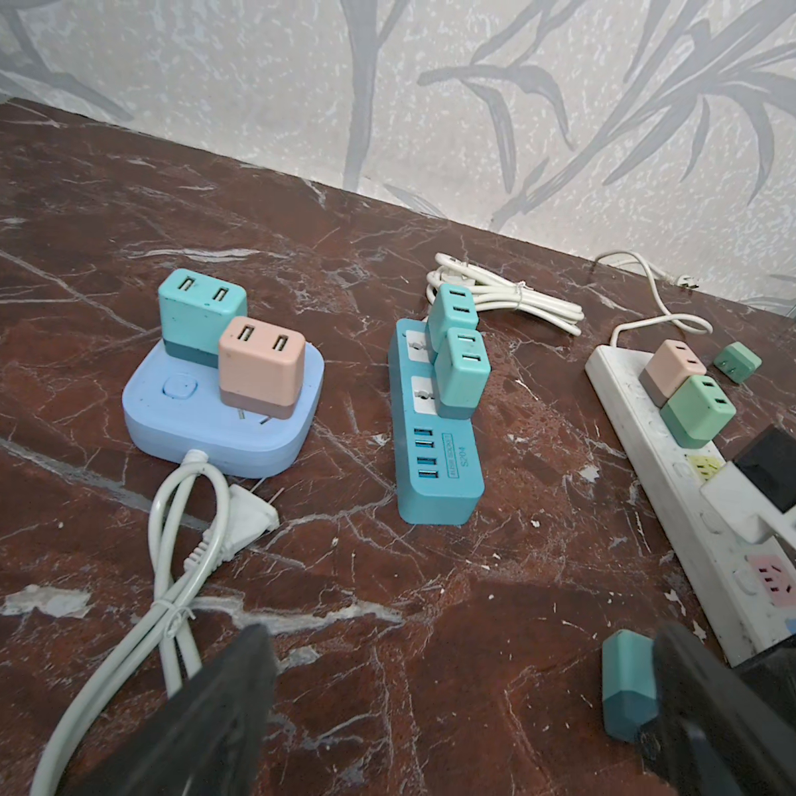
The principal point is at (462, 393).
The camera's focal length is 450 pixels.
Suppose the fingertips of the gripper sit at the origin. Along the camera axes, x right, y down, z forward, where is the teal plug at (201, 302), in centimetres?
(-14.4, -9.9, 15.4)
